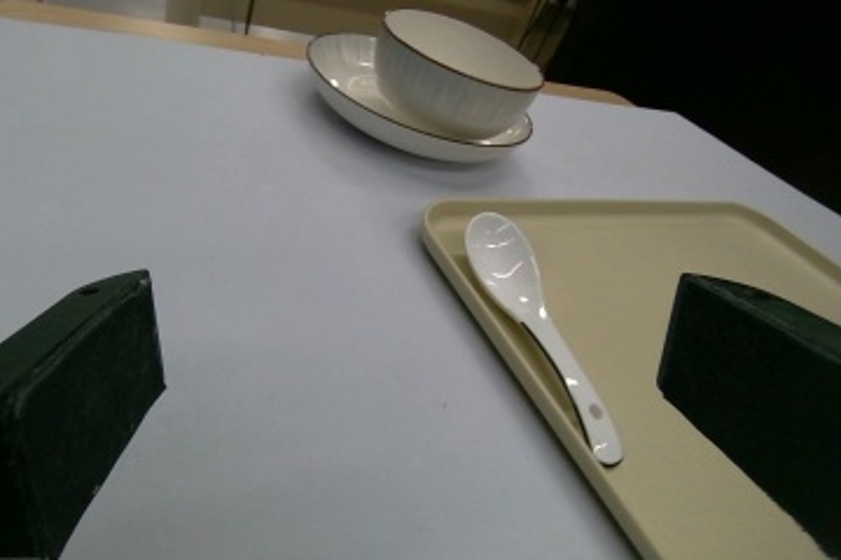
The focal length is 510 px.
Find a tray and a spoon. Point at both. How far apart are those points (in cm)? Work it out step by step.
Tray: pixel (680, 246), depth ≈ 37.5 cm
Spoon: pixel (533, 316), depth ≈ 24.1 cm
Difference in the image plane ≈ 16.2 cm
Depth difference = 37.5 - 24.1 = 13.4 cm
Distance = √(difference in the image plane² + depth difference²) = √(16.2² + 13.4²) = 21.0 cm
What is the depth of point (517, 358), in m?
0.219
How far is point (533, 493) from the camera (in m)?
0.188
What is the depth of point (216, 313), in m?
0.206
